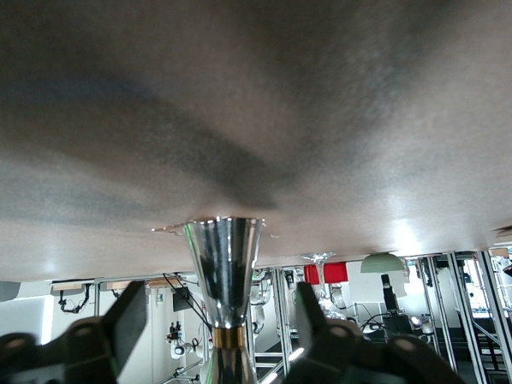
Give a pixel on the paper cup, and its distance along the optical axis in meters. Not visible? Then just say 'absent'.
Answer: absent
The shiny metal cup located at (223,269): does the gripper go up or down in its camera picture to point straight at it? Not visible? Then just say 'absent'.
Answer: up
